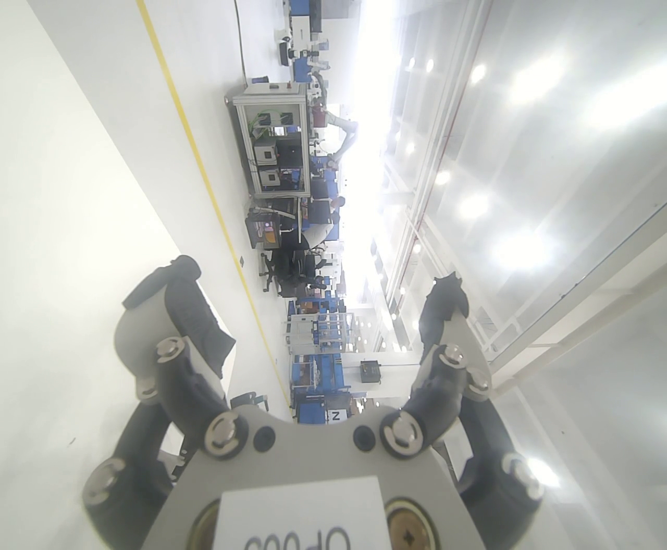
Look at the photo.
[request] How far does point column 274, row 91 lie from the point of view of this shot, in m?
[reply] 2.747 meters or so.
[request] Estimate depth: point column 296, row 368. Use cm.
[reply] I'd say 627.4 centimeters.
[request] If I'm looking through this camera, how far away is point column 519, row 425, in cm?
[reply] Estimated at 440.1 centimeters.
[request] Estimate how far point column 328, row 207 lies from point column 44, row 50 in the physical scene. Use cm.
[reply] roughly 348.8 centimeters
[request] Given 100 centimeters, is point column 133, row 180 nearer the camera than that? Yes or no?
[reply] Yes
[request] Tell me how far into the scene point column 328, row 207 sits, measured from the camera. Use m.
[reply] I'd say 3.666 meters.
